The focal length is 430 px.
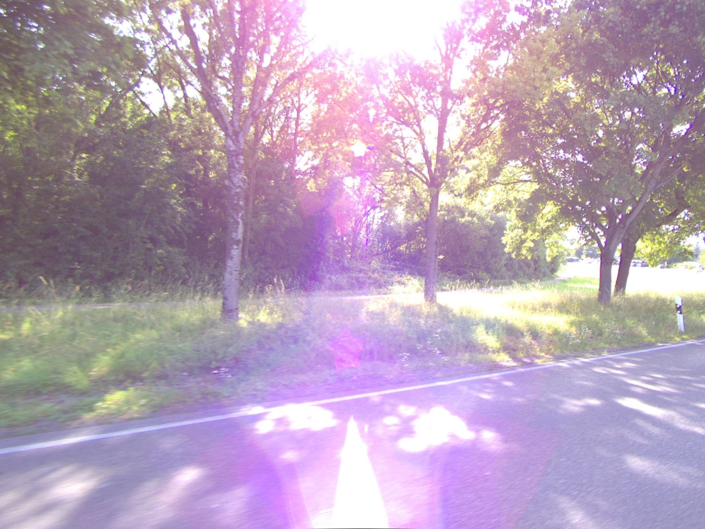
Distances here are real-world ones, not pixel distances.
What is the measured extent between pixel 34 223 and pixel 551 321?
17.2 metres

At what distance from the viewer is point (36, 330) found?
23.9 feet

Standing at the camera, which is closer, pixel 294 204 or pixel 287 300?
pixel 287 300

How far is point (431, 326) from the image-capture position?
29.7ft

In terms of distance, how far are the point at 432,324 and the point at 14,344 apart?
284 inches

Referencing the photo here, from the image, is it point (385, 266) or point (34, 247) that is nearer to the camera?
point (34, 247)

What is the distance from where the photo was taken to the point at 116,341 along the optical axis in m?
7.02

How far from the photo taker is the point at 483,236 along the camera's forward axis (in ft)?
124

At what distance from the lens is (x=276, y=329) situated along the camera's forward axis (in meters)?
7.67

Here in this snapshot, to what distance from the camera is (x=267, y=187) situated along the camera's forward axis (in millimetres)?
24209

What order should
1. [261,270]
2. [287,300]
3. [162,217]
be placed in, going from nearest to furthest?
[287,300] < [162,217] < [261,270]

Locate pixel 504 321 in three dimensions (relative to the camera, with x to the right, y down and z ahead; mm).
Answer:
(3807, 1373, 10745)

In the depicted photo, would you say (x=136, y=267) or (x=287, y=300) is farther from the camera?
(x=136, y=267)

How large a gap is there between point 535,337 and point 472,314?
107 inches

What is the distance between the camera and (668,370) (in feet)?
22.1

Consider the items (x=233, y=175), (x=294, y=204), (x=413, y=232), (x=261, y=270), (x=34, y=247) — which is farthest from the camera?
(x=413, y=232)

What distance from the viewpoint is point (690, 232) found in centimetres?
2845

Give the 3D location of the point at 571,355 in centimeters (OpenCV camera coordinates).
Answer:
(411, 164, 802)

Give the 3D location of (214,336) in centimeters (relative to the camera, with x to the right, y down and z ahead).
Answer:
(-240, 119, 759)

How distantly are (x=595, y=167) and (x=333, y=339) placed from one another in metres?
10.5

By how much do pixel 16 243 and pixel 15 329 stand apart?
32.5 feet

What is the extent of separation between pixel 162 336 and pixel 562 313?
1032 cm

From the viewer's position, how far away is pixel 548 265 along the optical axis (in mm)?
78071
